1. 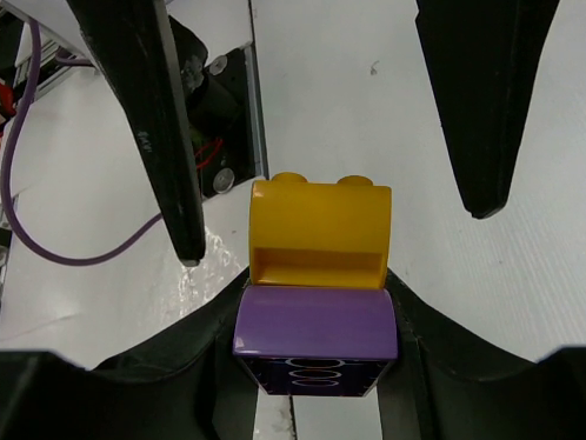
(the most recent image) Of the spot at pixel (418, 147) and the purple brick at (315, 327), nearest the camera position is the purple brick at (315, 327).
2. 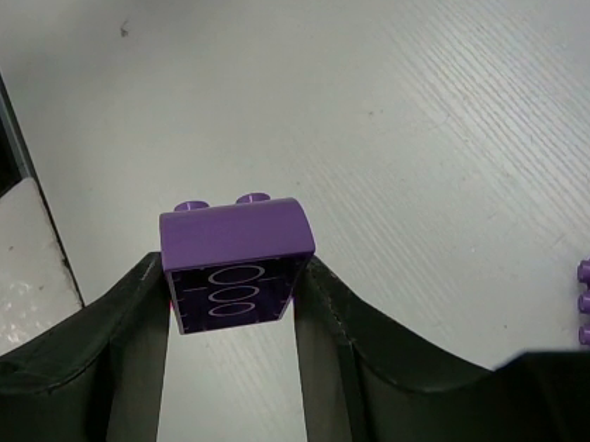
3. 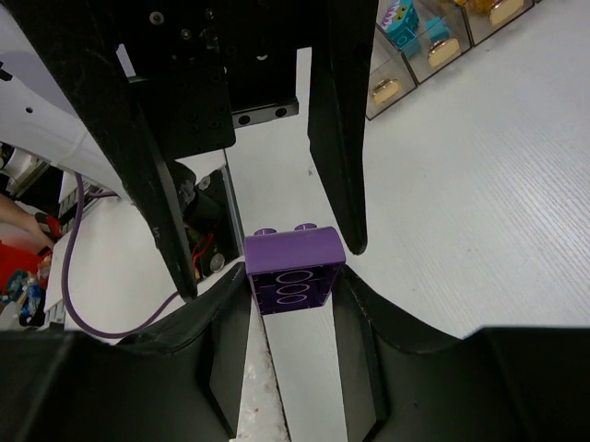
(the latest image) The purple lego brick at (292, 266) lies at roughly 114 mm from the camera.
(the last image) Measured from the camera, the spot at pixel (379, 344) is 69 mm away.
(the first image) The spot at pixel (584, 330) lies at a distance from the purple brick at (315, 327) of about 273 mm.
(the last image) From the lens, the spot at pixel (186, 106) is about 161 mm away.
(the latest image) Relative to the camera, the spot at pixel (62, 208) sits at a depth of 1029 mm.
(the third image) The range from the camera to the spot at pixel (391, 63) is 444 mm.
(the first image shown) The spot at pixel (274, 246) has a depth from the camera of 105 mm.
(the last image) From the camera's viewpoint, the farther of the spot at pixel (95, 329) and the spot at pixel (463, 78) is the spot at pixel (95, 329).
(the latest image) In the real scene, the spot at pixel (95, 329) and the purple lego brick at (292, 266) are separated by 724 mm, point to point.
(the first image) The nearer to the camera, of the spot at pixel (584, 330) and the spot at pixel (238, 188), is the spot at pixel (584, 330).
